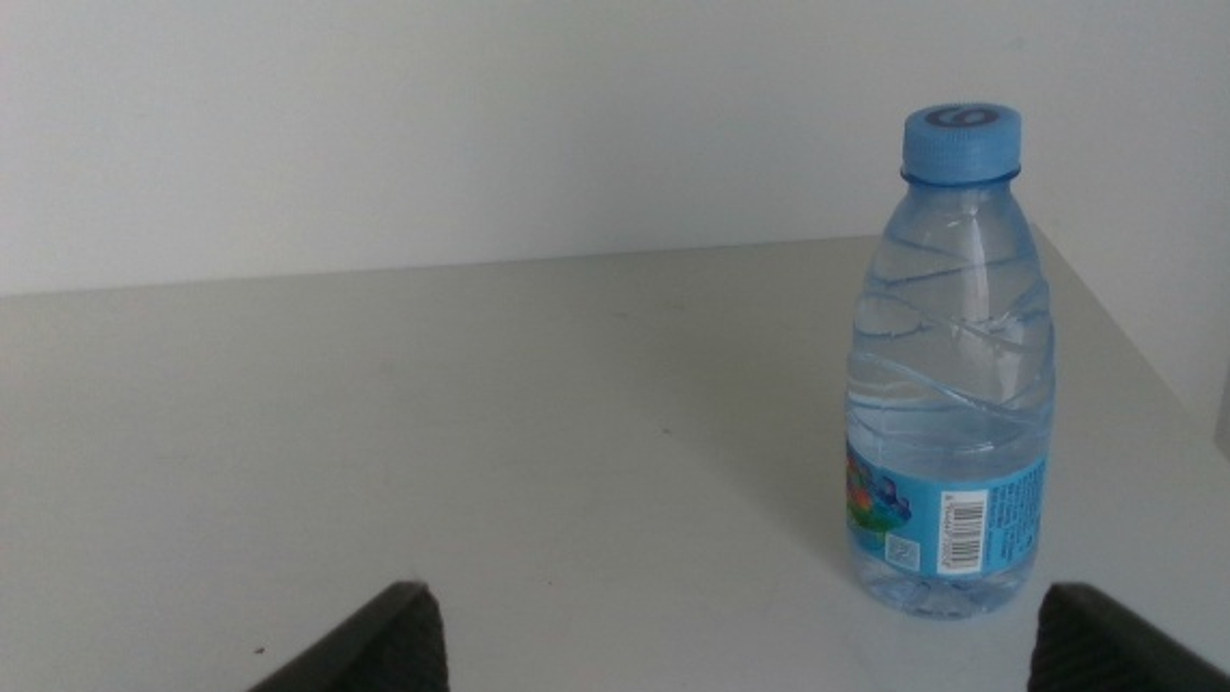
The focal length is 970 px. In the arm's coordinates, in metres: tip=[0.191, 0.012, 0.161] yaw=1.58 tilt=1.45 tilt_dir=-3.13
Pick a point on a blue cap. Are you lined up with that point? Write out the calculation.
Blue cap: at (961, 141)
Where the gripper would land if lowered vertically: below the picture
Offset right in the picture ≈ 0.068 m
Offset up in the picture ≈ 0.174 m
Picture right, in the arm's axes = (cos(yaw), sin(yaw)) = (cos(1.58), sin(1.58)) = (-0.009, 1.000)
Picture up, in the arm's axes = (-sin(yaw), cos(yaw)) = (-1.000, -0.009)
Move = offset right × picture right + offset up × picture up = 0.068 × (-0.009, 1.000) + 0.174 × (-1.000, -0.009) = (-0.175, 0.066) m
New position = tip + move = (0.191, 0.012) + (-0.175, 0.066) = (0.016, 0.078) m
Length of the move = √((-0.175)² + 0.066²) = 0.187 m
Lined up (within 0.02 m)? 0.187 ≥ 0.02, so no
